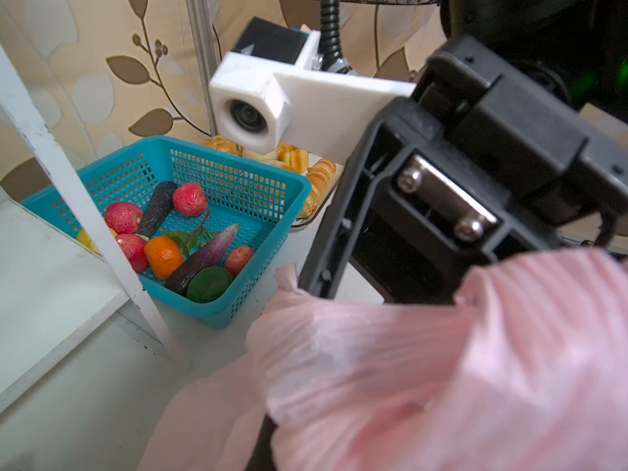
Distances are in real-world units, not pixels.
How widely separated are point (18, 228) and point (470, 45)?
1.157 feet

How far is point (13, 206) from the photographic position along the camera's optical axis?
24.4 cm

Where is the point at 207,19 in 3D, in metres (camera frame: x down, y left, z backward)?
(-0.456, 0.241, -0.575)

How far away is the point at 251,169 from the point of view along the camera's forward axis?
443mm

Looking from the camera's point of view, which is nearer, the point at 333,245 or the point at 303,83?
the point at 333,245

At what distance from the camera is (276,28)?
11.6 centimetres

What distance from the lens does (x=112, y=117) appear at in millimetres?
476

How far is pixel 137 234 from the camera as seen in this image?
1.391 feet

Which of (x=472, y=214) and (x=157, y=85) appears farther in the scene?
(x=157, y=85)

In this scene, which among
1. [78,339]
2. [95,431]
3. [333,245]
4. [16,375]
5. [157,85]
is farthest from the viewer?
[157,85]

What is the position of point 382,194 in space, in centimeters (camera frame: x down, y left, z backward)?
(-1.2, -2.1, -8.5)

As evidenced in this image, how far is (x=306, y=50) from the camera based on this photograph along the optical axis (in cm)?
11.3

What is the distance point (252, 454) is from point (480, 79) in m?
0.11

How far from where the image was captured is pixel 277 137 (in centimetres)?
12.4

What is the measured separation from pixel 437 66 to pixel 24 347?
0.26m

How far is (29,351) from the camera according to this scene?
0.506 feet

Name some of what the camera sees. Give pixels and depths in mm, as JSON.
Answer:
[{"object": "orange toy fruit", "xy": [163, 257], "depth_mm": 353}, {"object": "teal basket", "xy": [247, 171], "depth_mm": 447}]

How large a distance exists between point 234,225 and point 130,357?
231 mm
